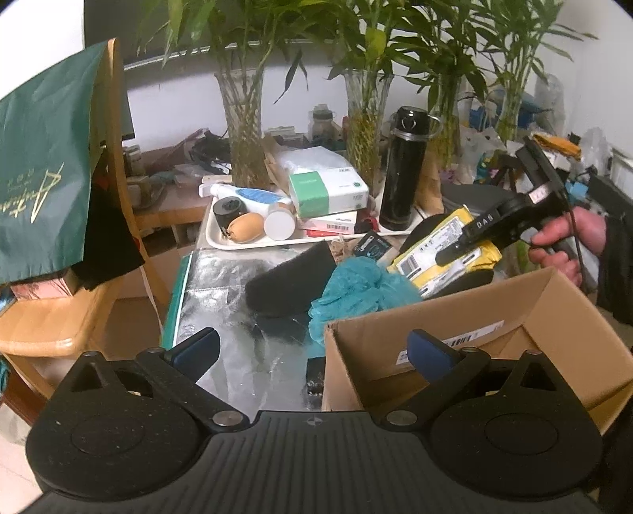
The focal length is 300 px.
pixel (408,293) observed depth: 32.3cm
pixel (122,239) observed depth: 56.0cm
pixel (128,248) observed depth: 56.8cm
